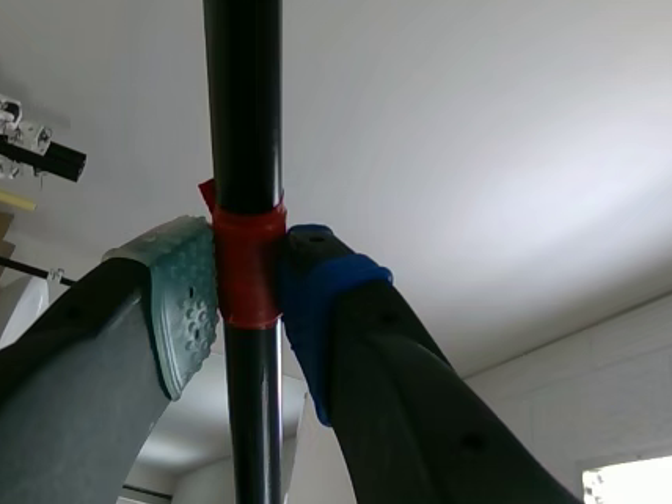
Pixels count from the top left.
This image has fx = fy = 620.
Operator: How far into the scene is the point at (44, 284), counting from the camera? Use a full sentence.
Robot: The distance from the camera to the point at (44, 284) is 2.06 m.
Operator: If I'm looking through this camera, how far away is the point at (383, 51)? Use a full sentence.
Robot: The z-distance from the camera to the point at (383, 51) is 1.42 m.
Operator: Farther one, the point at (22, 269) or the point at (663, 281)? Use a full sentence.
Robot: Between the point at (22, 269) and the point at (663, 281), the more distant from the lens is the point at (663, 281).
Operator: Please determine how far apart the point at (383, 51) and the point at (22, 269) are. Use a full sentence.
Robot: A straight line from the point at (383, 51) to the point at (22, 269) would be 1.13 m long.
Operator: Estimate the camera's range to the point at (500, 448). Use a full sentence.
Robot: The point at (500, 448) appears at a camera distance of 0.07 m.
Operator: Compare the point at (76, 124) with the point at (487, 465): which one is closer to the camera? Use a full sentence.
Robot: In this photo, of the point at (76, 124) and the point at (487, 465), the one closer to the camera is the point at (487, 465).
